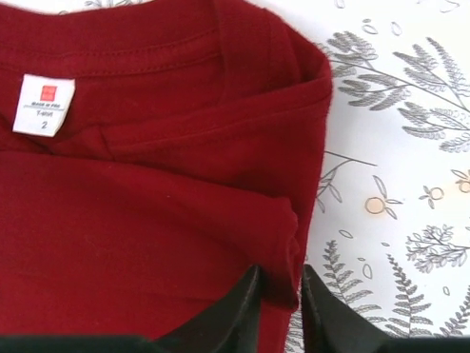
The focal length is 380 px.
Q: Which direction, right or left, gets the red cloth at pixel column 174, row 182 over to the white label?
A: left
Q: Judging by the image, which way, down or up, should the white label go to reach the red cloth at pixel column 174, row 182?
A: down
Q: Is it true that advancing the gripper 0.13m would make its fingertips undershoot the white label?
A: No
